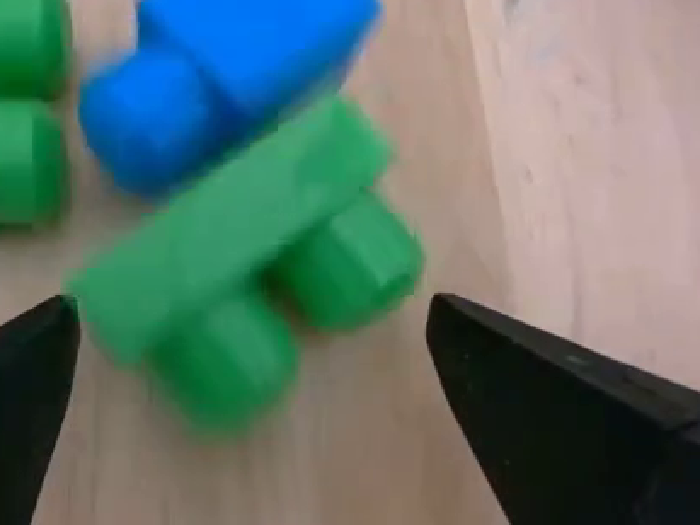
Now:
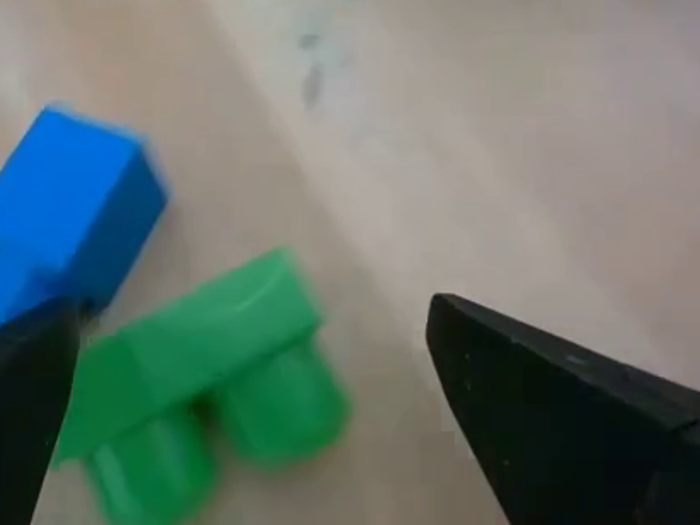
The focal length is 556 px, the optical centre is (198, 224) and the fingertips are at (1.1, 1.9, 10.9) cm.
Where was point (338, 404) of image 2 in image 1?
[414, 250]
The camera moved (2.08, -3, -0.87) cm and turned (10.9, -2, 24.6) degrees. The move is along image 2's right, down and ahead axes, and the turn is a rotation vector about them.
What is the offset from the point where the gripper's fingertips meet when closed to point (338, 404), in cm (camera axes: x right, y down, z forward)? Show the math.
In image 1: (414, 250)
Lens distortion: small
Corrected for the turn = (414, 250) rotated by (-10.9, 2, -24.6) degrees = (452, 256)
Shift in y = 256 - 404 = -148 px
Pixels from centre = 256 - 224 = 32 px
Depth = (focal length * move down - pixels from centre * move ahead) / shift = (556 * (-3) - 32 * (-0.87)) / (-148) = (-1668 - (-27.84)) / (-148) = -1640.16 / (-148) = 11.1 cm
Right of the camera = (x - centre x) * depth / focal length = (338 - 198) * 11.1 / 556 = 2.8 cm
Down from the camera = (y - centre y) * depth / focal length = (404 - 224) * 11.1 / 556 = 3.6 cm
From the fingertips = (right, down, depth) - fingertips = (2.8, 3.6, 11.1) - (1.1, 1.9, 10.9) = (1.7, 1.7, 0.2) cm
Between the fingers? maybe
